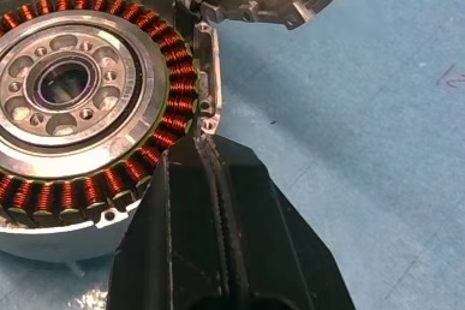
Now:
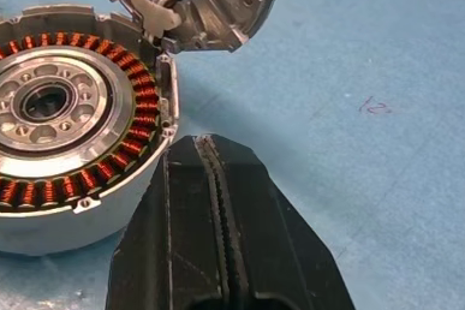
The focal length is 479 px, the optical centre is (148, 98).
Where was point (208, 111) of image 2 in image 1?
[254, 83]
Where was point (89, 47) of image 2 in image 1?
[114, 12]
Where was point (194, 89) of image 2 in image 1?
[237, 57]
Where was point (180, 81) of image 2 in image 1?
[222, 51]
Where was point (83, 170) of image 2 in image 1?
[108, 168]
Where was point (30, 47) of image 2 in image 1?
[46, 12]
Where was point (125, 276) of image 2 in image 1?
on the gripper
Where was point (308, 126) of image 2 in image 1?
[373, 104]
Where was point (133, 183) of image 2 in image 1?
hidden
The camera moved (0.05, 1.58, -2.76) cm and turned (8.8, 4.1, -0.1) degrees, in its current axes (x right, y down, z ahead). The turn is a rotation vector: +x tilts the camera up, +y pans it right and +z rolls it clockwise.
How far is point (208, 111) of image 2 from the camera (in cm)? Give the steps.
Same point in image 1: (254, 83)
Lens distortion: small
Without the rotation = (254, 83) rotated by (-8.8, -4.1, 0.1) degrees = (219, 157)
Disparity in y = 157 − 111 = 46 px
Pixels from centre = 157 − 98 = 59 px
Depth = (focal length × move down − pixels from centre × move ahead) ÷ disparity = (479 × 1.58 − 59 × (-2.76)) ÷ 46 = (756.82 − (-162.84)) ÷ 46 = 919.66 ÷ 46 = 20.0 cm
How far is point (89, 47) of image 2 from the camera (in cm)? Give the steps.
Same point in image 1: (114, 12)
Lens distortion: small
Without the rotation = (114, 12) rotated by (-8.8, -4.1, 0.1) degrees = (80, 86)
Disparity in y = 86 − 47 = 39 px
Pixels from centre = 86 − 98 = -12 px
Depth = (focal length × move down − pixels from centre × move ahead) ÷ disparity = (479 × 1.58 − (-12) × (-2.76)) ÷ 39 = (756.82 − 33.12) ÷ 39 = 723.7 ÷ 39 = 18.6 cm
